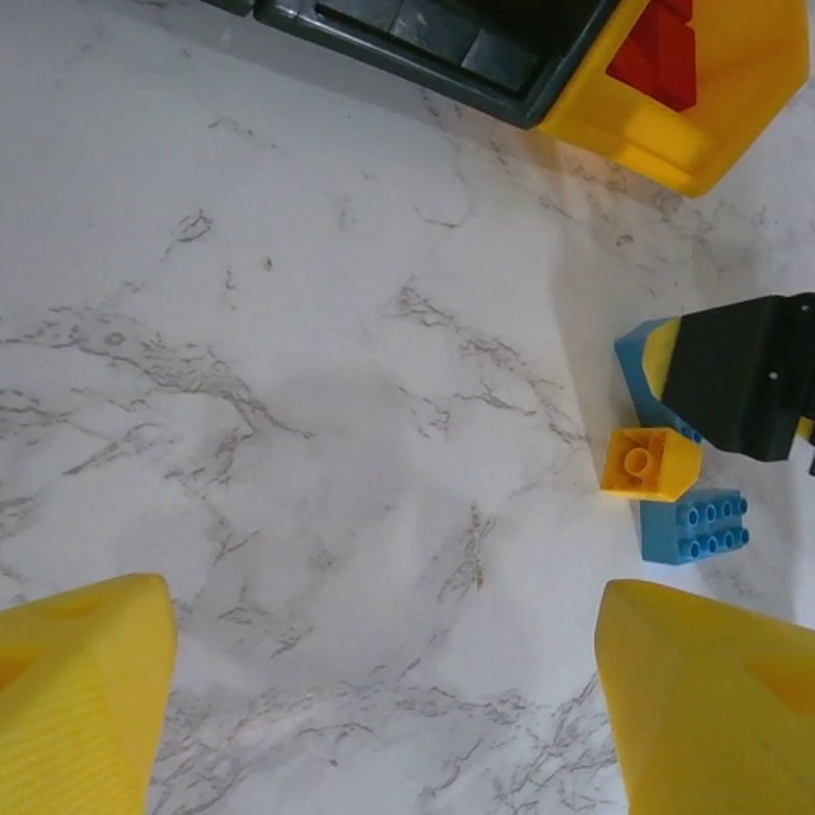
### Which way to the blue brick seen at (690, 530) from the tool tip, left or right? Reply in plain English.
Compared with the jaws, the blue brick seen at (690, 530) is off to the right.

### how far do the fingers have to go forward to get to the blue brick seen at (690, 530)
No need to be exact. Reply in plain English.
Counting only the direction the gripper points, the blue brick seen at (690, 530) is ahead of the jaw tips by 0.19 m.

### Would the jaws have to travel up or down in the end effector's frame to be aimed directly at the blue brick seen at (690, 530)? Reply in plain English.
To aim directly at the blue brick seen at (690, 530), the end effector must shift, in its own frame, down.

